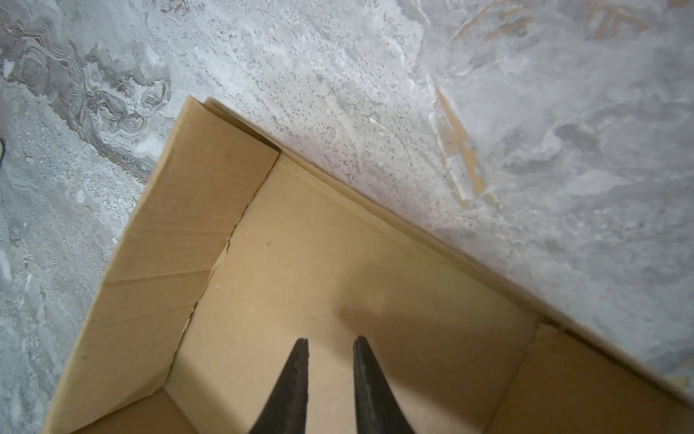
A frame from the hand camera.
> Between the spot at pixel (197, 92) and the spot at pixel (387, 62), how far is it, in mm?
around 123 mm
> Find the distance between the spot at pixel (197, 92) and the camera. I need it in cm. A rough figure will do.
around 16 cm
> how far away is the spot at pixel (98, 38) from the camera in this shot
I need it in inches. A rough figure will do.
around 8 in
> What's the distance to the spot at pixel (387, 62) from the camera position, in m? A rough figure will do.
around 0.12 m
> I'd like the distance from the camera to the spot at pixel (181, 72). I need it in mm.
around 165 mm
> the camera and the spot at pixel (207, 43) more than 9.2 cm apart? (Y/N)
Y
